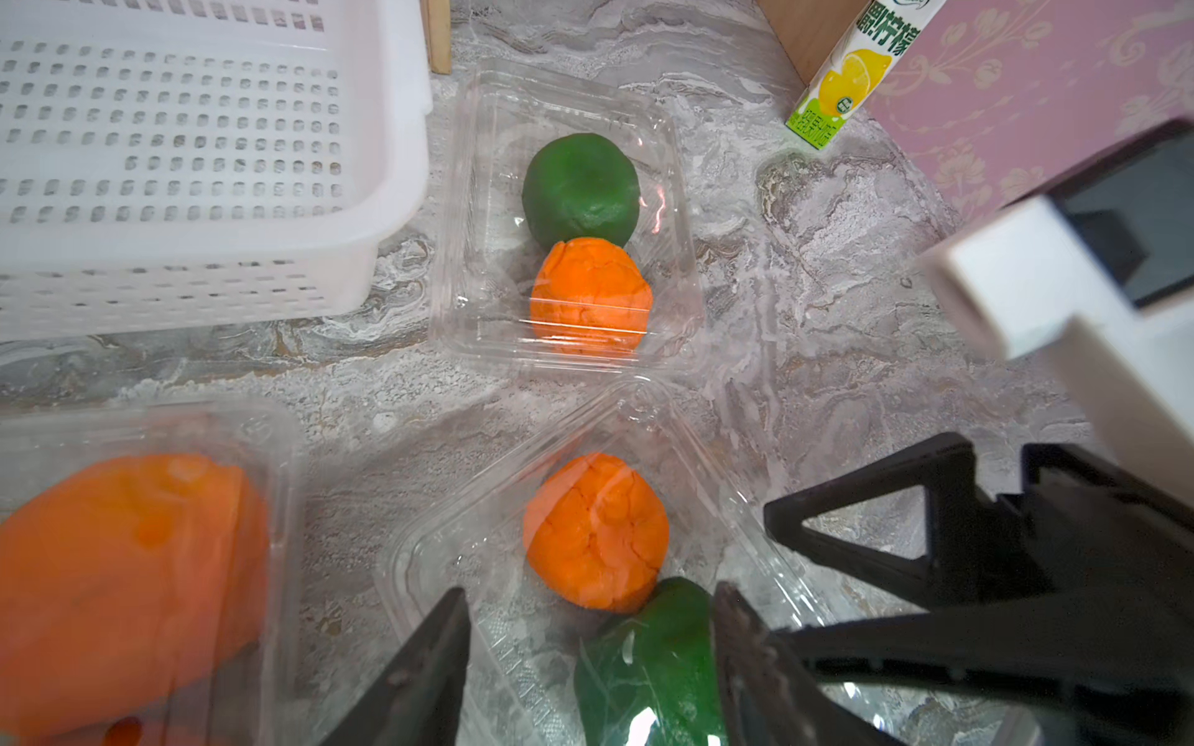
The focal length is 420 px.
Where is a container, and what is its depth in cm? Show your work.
Location: (520, 107)
Edge pixels: (444, 203), (690, 237)
Size in pixels = √((690 - 444)² + (237 - 203)²) = 248 px
Actual size ≈ 17.8 cm
Depth = focal length · actual size / size in pixels = 420 · 17.8 / 248 = 30.1 cm
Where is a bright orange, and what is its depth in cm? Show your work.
Location: (594, 521)
Edge pixels: (538, 490), (657, 574)
Size in pixels = √((657 - 538)² + (574 - 490)²) = 146 px
Actual size ≈ 6.2 cm
Depth = focal length · actual size / size in pixels = 420 · 6.2 / 146 = 17.8 cm
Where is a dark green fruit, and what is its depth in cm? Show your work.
Location: (582, 179)
Edge pixels: (522, 193), (639, 188)
Size in pixels = √((639 - 522)² + (193 - 188)²) = 117 px
Actual size ≈ 7.0 cm
Depth = focal length · actual size / size in pixels = 420 · 7.0 / 117 = 25.1 cm
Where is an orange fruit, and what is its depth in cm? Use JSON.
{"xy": [134, 555], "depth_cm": 11.4}
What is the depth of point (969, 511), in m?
0.152
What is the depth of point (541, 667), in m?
0.192
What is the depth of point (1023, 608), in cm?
9.1
